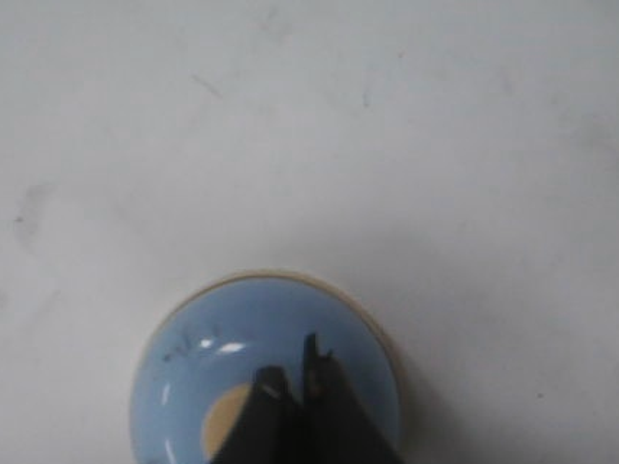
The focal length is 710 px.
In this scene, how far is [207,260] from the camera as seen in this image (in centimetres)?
17.6

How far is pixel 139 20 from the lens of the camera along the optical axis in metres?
0.179

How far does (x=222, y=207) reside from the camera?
0.579 ft

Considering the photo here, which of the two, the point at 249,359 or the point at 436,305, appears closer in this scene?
the point at 249,359

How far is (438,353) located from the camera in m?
0.175

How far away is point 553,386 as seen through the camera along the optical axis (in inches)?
6.88

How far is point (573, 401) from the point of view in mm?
175

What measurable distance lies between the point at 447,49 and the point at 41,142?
10.5cm

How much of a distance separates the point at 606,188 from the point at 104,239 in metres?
0.124

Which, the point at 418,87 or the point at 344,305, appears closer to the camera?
the point at 344,305

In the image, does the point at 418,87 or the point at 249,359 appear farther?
the point at 418,87

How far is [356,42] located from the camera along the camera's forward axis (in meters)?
0.180

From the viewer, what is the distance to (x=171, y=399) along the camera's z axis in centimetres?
13.9

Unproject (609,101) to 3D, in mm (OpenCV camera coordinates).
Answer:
(74, -32, 180)

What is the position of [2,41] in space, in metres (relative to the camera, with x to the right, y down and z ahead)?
(-0.078, -0.048, 0.178)

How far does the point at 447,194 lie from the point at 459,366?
0.042 meters

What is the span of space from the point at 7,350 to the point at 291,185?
0.080m

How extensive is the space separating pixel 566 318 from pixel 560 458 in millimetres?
33

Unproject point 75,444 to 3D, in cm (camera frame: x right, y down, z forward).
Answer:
(-5.7, 5.1, 17.2)

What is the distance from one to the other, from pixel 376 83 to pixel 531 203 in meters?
0.048

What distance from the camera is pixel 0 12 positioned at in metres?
0.179
